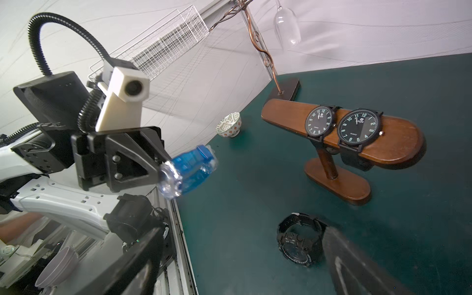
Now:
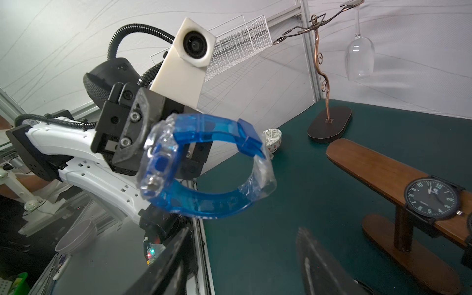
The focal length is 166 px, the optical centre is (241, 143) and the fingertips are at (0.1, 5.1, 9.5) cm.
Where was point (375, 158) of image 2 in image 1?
[290, 107]
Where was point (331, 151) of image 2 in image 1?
[264, 112]
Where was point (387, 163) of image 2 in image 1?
[297, 107]
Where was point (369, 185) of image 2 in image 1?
[287, 128]
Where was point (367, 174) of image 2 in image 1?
[286, 121]
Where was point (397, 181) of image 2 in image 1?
[303, 118]
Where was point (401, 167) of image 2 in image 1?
[306, 106]
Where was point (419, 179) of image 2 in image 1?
[313, 110]
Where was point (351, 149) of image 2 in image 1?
[276, 105]
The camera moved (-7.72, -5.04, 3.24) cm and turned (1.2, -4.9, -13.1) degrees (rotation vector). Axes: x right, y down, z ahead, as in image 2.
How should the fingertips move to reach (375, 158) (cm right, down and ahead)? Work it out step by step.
In image 1: (290, 107)
Lens distortion: small
Without the rotation = (290, 107) rotated by (-1.2, 4.9, 13.1) degrees = (312, 124)
Shift in x = 312 - 375 = -63 px
Pixels from centre = 312 - 241 = 71 px
Depth = (focal length * move right - pixels from centre * move ahead) / shift = (166 * (-7.72) - 71 * 3.24) / (-63) = (-1281.52 - 230.04) / (-63) = -1511.56 / (-63) = 24.0 cm
Right of the camera = (x - centre x) * depth / focal length = (375 - 241) * 24.0 / 166 = 19.4 cm
Down from the camera = (y - centre y) * depth / focal length = (158 - 143) * 24.0 / 166 = 2.2 cm
Offset = (right, down, depth) - fingertips = (19.4, 2.2, 24.0) - (0.1, 5.1, 9.5) = (19.3, -2.9, 14.5) cm
Between the fingers? no
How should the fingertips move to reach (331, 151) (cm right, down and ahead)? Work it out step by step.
In image 1: (264, 112)
Lens distortion: small
Without the rotation = (264, 112) rotated by (-1.2, 4.9, 13.1) degrees = (285, 123)
Shift in x = 285 - 331 = -46 px
Pixels from centre = 285 - 241 = 44 px
Depth = (focal length * move right - pixels from centre * move ahead) / shift = (166 * (-7.72) - 44 * 3.24) / (-46) = (-1281.52 - 142.56) / (-46) = -1424.08 / (-46) = 31.0 cm
Right of the camera = (x - centre x) * depth / focal length = (331 - 241) * 31.0 / 166 = 16.8 cm
Down from the camera = (y - centre y) * depth / focal length = (151 - 143) * 31.0 / 166 = 1.5 cm
Offset = (right, down, depth) - fingertips = (16.8, 1.5, 31.0) - (0.1, 5.1, 9.5) = (16.7, -3.6, 21.5) cm
Between the fingers? no
